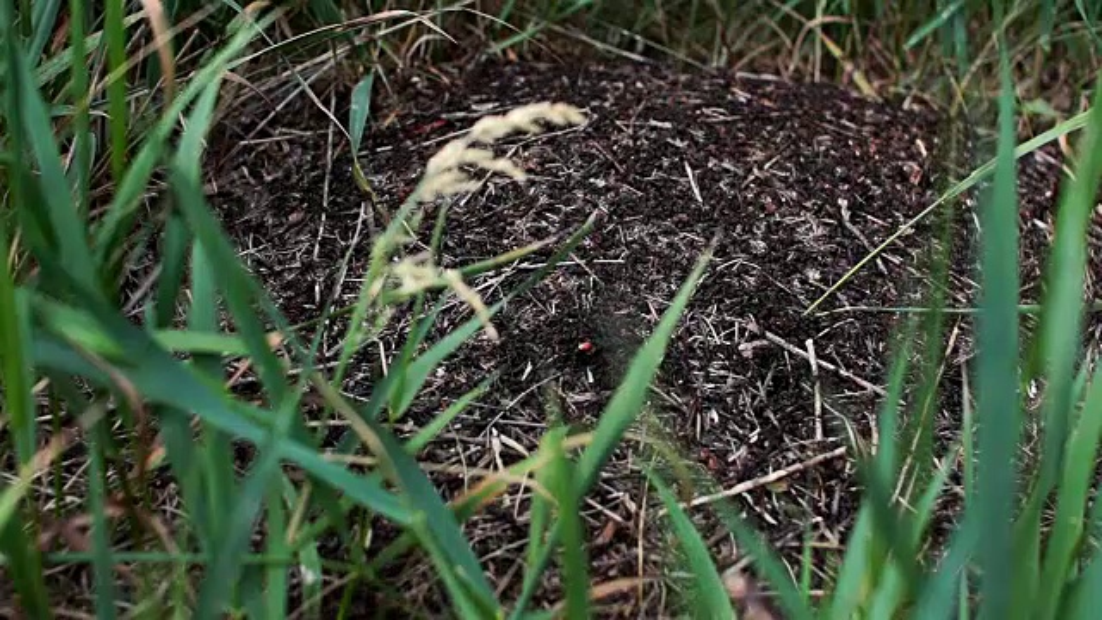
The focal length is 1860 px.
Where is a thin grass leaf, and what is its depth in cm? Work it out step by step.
Position in the image: (209, 407)
Edge pixels: (37, 334), (408, 514)
Apparent size = √((408 - 37)² + (514 - 334)²) = 412 px
True size ≈ 13.9 cm
Depth = focal length × true size / apparent size = 1860 × 13.9 / 412 = 62.8 cm
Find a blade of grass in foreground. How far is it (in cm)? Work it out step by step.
Position in the image: (1066, 293)
Edge pixels: (1042, 493), (1101, 80)
Apparent size = √((1101 - 1042)² + (493 - 80)²) = 417 px
True size ≈ 14.5 cm
Depth = focal length × true size / apparent size = 1860 × 14.5 / 417 = 64.7 cm
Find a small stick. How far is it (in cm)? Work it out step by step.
Position in the image: (767, 479)
Edge pixels: (682, 507), (846, 448)
Apparent size = √((846 - 682)² + (507 - 448)²) = 174 px
True size ≈ 7.7 cm
Depth = focal length × true size / apparent size = 1860 × 7.7 / 174 = 82.3 cm
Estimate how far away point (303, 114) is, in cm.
110.6
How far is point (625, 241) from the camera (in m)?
0.971
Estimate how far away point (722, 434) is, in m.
0.853
